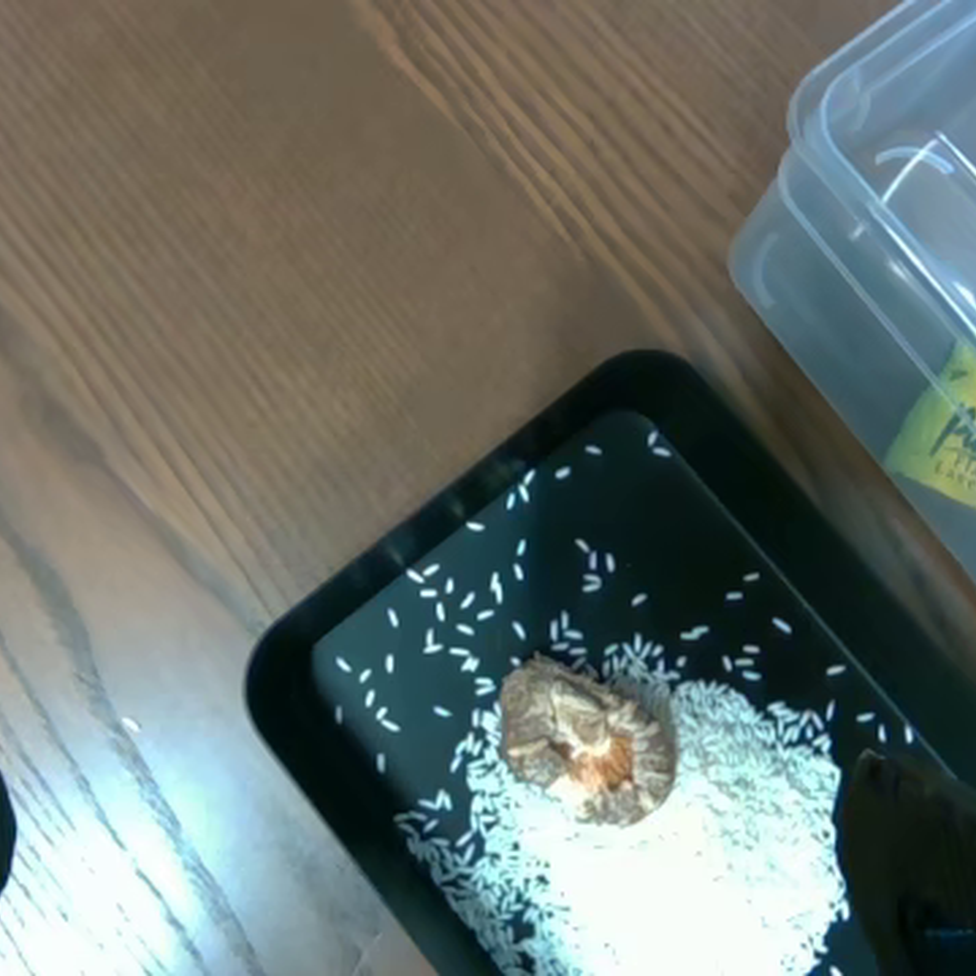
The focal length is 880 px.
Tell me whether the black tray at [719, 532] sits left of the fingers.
nope

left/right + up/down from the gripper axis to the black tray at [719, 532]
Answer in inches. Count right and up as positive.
[4.3, -3.4]

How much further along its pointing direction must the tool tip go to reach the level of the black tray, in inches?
8.5

